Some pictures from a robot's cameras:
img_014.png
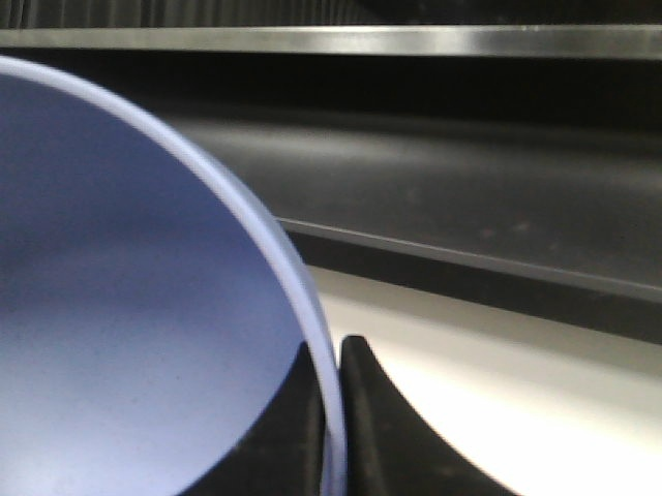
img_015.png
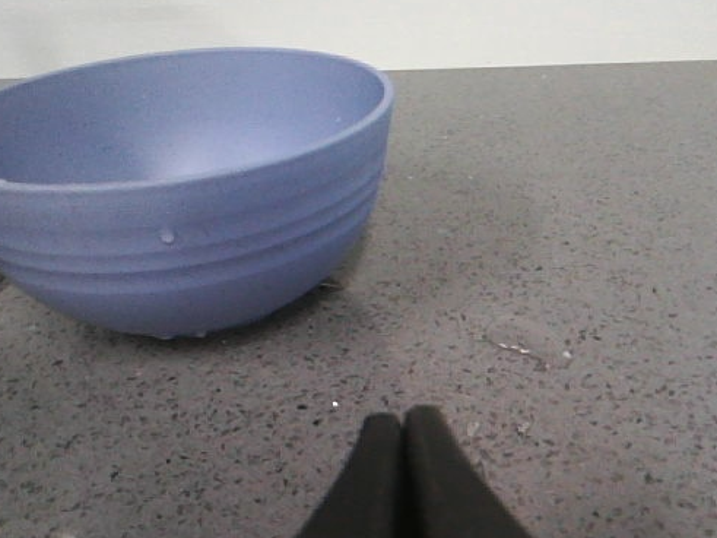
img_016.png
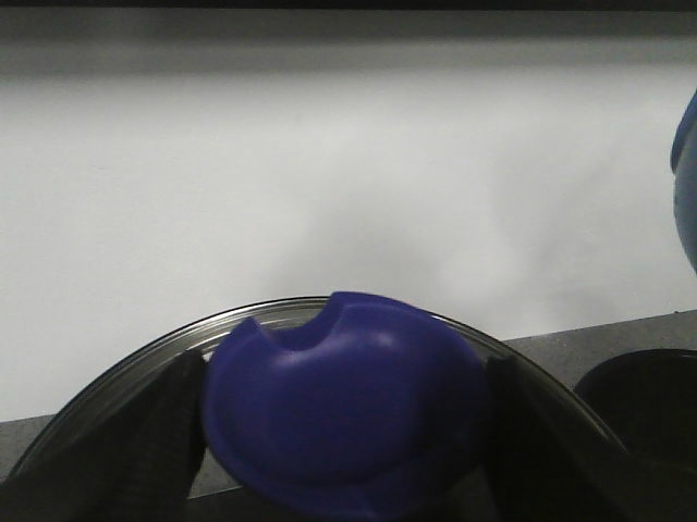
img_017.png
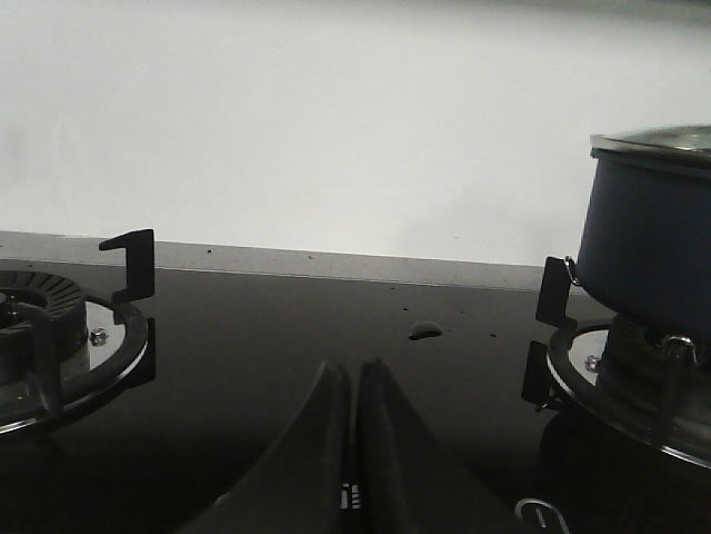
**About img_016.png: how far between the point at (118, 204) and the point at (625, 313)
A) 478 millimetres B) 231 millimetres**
A

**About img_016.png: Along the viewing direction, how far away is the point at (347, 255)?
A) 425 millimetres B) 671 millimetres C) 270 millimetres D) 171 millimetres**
A

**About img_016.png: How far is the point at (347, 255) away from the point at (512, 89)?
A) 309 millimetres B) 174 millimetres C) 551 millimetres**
B

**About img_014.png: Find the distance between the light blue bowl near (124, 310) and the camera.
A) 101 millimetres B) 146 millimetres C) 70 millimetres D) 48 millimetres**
B

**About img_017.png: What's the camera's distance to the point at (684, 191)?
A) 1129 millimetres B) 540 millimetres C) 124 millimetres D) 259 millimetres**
D

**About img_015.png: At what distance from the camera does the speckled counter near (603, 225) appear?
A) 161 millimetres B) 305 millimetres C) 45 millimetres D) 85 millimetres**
B

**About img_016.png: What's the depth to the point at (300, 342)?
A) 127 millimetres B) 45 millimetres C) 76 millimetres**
A

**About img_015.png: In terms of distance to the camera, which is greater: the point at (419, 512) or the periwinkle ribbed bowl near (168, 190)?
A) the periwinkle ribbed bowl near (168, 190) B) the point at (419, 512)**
A

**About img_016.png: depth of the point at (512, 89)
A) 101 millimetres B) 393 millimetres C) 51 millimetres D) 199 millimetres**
B

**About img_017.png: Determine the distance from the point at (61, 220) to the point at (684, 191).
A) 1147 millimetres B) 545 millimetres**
B

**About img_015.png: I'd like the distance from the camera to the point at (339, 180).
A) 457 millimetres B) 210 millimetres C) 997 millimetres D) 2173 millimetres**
B

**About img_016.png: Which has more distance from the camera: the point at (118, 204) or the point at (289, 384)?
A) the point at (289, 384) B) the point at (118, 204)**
B

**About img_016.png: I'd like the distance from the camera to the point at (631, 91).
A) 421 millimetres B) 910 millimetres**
A

